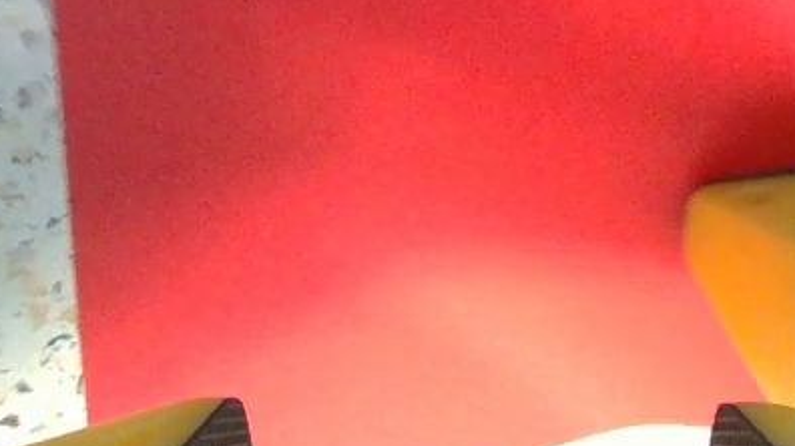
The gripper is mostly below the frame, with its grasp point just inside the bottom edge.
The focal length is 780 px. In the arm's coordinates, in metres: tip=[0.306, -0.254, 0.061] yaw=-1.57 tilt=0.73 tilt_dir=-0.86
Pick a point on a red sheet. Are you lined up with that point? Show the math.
Red sheet: pixel (426, 31)
Spot straight below the gripper: (325, 348)
Error right in the picture ≈ 0.015 m
Error up in the picture ≈ 0.054 m
Picture right, in the arm's axes = (cos(yaw), sin(yaw)) = (cos(-1.57), sin(-1.57)) = (0.001, -1.000)
Picture up, in the arm's axes = (-sin(yaw), cos(yaw)) = (1.000, 0.001)
Move = error right × picture right + error up × picture up = 0.015 × (0.001, -1.000) + 0.054 × (1.000, 0.001) = (0.054, -0.015) m
New position = tip + move = (0.306, -0.254) + (0.054, -0.015) = (0.360, -0.269) m
Length of the move = √(0.054² + (-0.015)²) = 0.056 m
Lined up (within 0.02 m)? 0.056 ≥ 0.02, so no
